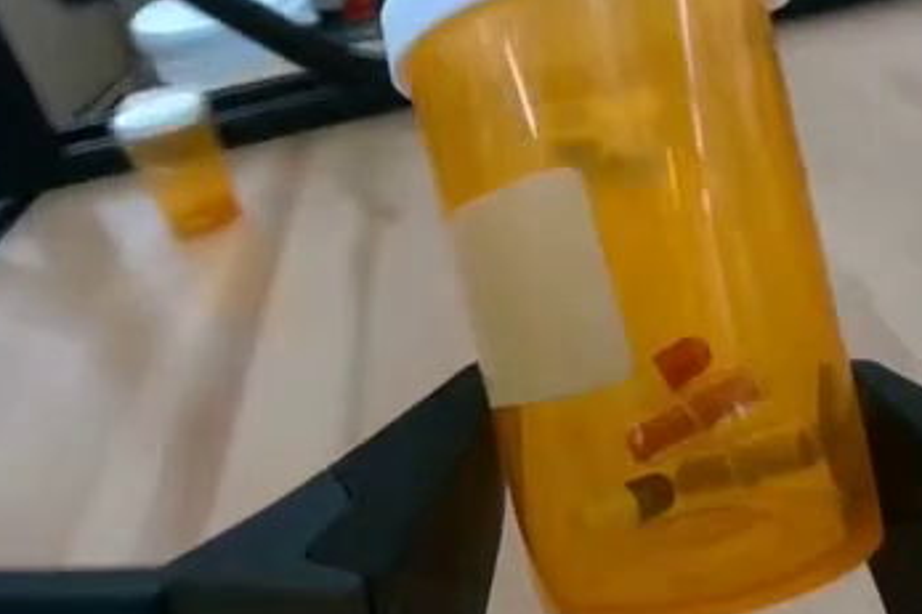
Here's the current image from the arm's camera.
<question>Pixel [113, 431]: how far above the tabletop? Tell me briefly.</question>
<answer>Relative to the tabletop, the height of pixel [113, 431] is 0.0 inches.</answer>
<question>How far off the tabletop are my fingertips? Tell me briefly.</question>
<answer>The tool tip's height over the tabletop is 4.8 inches.</answer>
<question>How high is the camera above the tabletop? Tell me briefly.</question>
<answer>The camera is 7.7 inches above the tabletop.</answer>
